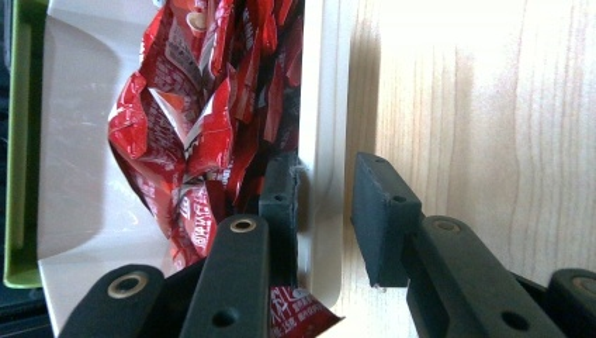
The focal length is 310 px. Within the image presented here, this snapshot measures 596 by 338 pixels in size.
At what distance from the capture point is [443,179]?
12.0cm

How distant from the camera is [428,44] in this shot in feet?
0.415

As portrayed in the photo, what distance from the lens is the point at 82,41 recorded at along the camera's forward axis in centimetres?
16.8

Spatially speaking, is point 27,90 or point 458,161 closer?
point 458,161

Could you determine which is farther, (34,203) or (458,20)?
(34,203)

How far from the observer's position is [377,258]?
0.079 meters

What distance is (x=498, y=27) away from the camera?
0.107m

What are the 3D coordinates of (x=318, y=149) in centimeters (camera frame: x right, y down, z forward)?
(0.7, -0.6, 9.3)

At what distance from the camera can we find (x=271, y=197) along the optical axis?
0.079 m

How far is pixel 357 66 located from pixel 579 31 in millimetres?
84

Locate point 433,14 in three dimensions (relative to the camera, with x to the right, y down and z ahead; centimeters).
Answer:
(5.7, -6.4, 12.5)

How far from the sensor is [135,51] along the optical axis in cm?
18.6

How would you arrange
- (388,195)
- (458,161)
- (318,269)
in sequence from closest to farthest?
(388,195) → (318,269) → (458,161)

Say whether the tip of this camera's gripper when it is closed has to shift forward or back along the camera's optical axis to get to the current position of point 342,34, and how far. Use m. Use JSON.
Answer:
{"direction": "back", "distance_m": 0.018}

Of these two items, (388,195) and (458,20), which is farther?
(458,20)

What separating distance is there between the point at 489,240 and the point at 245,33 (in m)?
0.115

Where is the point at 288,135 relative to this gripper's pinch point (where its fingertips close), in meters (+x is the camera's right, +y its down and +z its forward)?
(-0.014, -0.019, 0.007)

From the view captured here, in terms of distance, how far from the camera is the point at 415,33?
0.430 feet

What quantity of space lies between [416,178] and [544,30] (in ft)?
0.212

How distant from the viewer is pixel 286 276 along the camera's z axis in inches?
3.23

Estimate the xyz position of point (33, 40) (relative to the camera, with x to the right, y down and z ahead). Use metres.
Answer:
(-0.131, -0.064, 0.150)

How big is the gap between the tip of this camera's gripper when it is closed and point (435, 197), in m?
0.046

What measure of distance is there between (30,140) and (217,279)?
15.9cm

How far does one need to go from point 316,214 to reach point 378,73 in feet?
0.278

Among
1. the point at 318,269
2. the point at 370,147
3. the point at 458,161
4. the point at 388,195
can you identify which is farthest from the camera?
the point at 370,147

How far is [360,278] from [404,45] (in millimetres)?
108

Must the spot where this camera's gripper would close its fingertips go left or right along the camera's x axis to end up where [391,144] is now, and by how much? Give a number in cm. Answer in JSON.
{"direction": "right", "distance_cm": 3.2}
